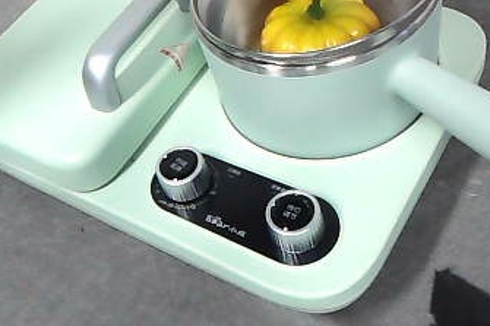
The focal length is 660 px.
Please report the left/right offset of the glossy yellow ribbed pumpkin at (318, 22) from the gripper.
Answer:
Right by 7.6 centimeters.
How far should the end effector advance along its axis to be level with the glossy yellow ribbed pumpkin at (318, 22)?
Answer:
33.0 centimeters.
